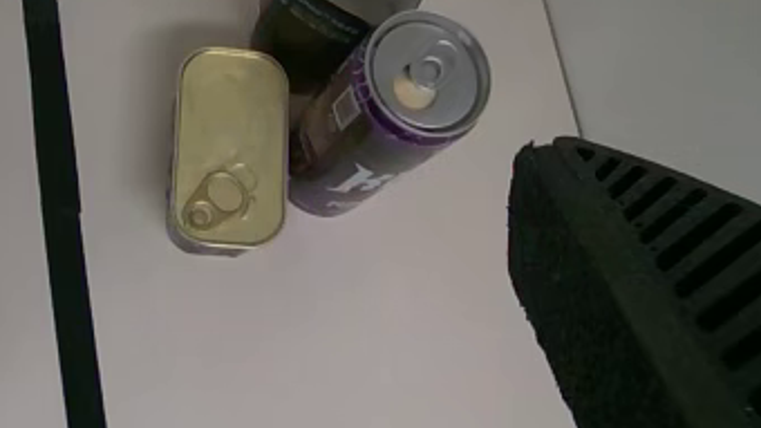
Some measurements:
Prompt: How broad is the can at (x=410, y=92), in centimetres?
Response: 5.1 centimetres

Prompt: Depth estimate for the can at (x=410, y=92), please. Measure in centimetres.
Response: 35.2 centimetres

